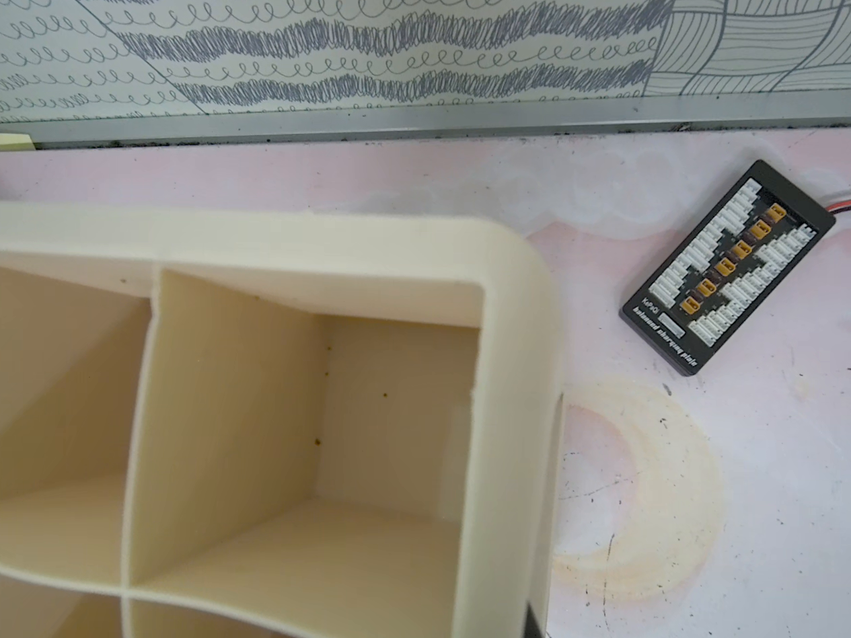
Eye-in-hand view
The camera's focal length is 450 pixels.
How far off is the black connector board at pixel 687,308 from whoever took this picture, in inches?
12.8 inches

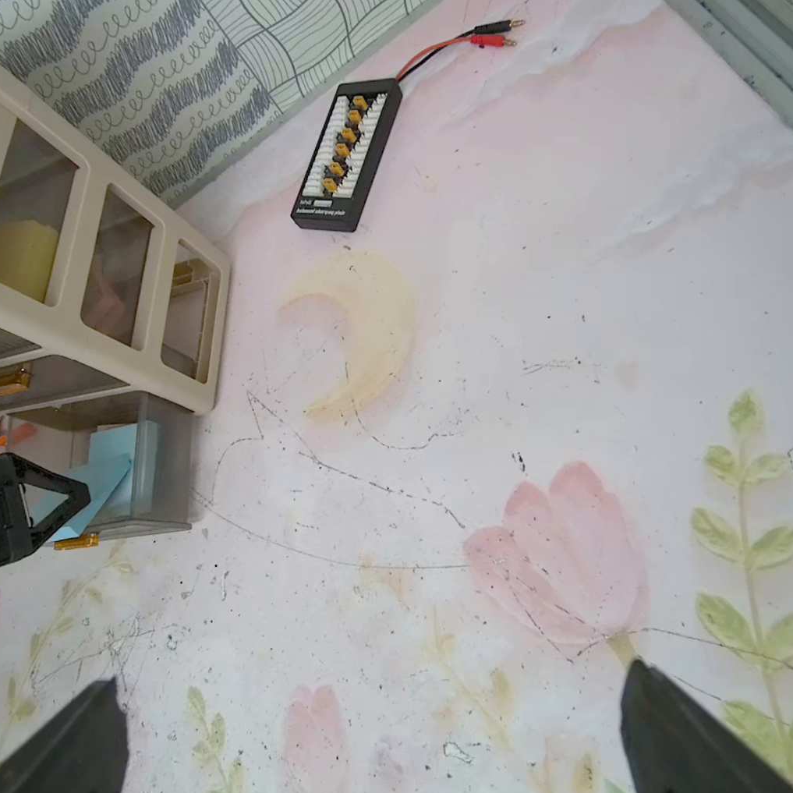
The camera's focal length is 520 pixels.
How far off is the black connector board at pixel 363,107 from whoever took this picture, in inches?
19.8 inches

